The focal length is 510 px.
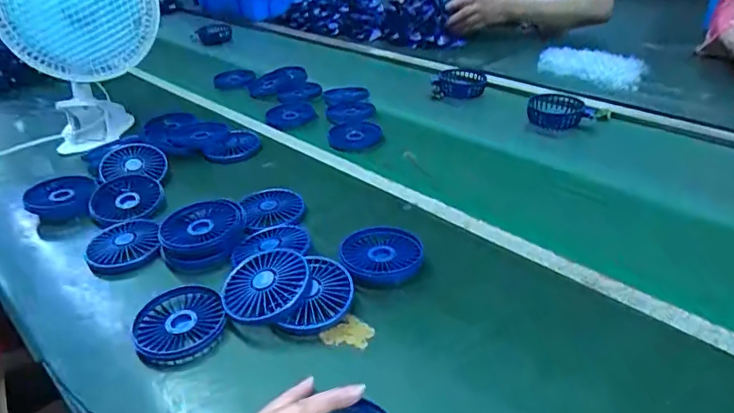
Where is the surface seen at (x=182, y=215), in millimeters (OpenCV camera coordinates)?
(-213, 10, 582)

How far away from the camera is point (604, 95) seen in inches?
35.29

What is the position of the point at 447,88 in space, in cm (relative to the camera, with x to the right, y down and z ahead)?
(15.5, -22.7, 97.4)

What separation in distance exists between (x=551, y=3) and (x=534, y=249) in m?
0.986

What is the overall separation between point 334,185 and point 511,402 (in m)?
0.362

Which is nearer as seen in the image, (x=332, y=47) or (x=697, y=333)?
(x=697, y=333)

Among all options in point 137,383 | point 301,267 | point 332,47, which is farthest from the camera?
point 332,47

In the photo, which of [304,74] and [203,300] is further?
[304,74]

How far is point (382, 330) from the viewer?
0.476 metres

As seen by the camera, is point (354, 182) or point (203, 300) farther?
point (354, 182)

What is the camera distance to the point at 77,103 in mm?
743

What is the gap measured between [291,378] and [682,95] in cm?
88.9

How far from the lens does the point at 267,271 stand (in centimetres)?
49.5

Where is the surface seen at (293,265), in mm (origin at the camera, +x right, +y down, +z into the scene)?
(-72, 58, 500)

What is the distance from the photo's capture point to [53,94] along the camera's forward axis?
0.838m

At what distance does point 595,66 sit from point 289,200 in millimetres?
736

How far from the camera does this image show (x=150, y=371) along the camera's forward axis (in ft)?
1.468

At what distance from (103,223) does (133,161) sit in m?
0.112

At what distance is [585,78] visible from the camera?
1010 millimetres

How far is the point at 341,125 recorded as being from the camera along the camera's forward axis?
0.854m

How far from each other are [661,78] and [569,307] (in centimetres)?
71.7

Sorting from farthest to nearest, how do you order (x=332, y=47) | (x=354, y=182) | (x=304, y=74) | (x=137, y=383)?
1. (x=332, y=47)
2. (x=304, y=74)
3. (x=354, y=182)
4. (x=137, y=383)

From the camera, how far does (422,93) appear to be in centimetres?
100.6
